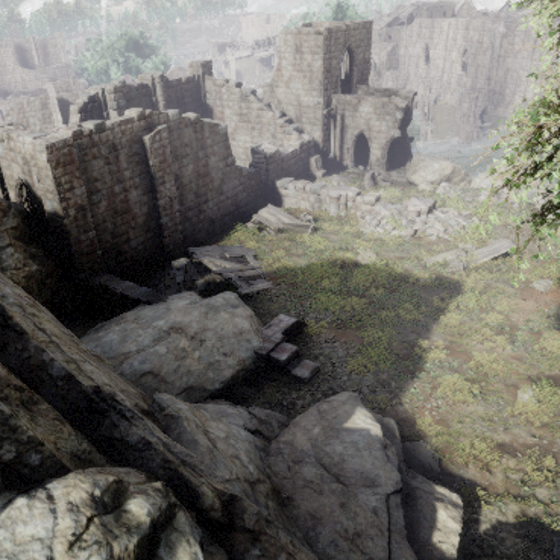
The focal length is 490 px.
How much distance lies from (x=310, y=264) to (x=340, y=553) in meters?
14.5

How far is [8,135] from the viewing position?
19547mm

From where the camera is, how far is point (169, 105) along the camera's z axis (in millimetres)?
34949

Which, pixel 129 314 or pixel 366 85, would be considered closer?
pixel 129 314

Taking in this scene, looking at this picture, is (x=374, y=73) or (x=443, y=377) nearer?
(x=443, y=377)

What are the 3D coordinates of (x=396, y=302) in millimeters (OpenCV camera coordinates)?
(4531, 918, 19704)

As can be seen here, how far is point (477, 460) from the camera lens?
41.3 feet

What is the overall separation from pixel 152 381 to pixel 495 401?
33.2ft

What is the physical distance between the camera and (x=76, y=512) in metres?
4.80

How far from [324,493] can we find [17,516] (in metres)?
6.51

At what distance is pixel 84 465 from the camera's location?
6376 millimetres

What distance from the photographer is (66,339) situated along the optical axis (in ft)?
35.1

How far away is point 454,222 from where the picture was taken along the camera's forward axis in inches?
1005

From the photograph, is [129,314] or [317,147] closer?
[129,314]

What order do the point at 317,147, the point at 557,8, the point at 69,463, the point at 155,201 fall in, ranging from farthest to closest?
the point at 317,147
the point at 155,201
the point at 557,8
the point at 69,463

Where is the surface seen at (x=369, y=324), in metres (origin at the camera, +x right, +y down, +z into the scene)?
(3.26, 1.66, 18.48)

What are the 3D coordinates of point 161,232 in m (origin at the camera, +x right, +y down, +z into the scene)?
(-6.06, -2.37, 24.17)

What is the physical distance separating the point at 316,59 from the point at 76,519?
36.7 m

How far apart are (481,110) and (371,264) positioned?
46504 mm

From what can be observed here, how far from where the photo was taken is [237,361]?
15720 mm

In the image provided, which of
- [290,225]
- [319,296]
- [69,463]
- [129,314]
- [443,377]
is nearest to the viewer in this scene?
[69,463]

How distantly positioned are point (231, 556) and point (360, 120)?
3477 centimetres

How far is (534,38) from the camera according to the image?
5246 cm
